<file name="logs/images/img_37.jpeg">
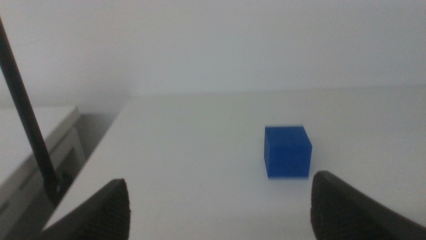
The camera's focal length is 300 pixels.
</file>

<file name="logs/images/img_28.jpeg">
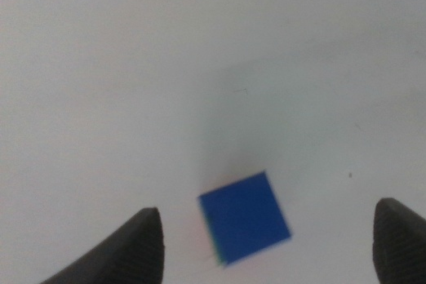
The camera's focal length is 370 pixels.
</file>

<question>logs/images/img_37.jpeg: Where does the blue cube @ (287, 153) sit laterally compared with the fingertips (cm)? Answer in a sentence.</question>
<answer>Measured sideways from the fingers, the position of the blue cube @ (287, 153) is 9 centimeters to the right.</answer>
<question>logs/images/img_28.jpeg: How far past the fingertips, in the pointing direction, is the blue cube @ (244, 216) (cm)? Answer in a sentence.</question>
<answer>Looking down the gripper's axis, the fingertips are behind the blue cube @ (244, 216) by 13 centimeters.</answer>
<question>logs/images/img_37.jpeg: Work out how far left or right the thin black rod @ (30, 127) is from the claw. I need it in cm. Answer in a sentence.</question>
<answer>The side offset from the fingertips to the thin black rod @ (30, 127) works out to 26 centimeters to the left.</answer>
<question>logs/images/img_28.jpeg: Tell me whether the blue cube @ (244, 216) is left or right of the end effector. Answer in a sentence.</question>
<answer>With the gripper as reference, the blue cube @ (244, 216) sits to the left.</answer>
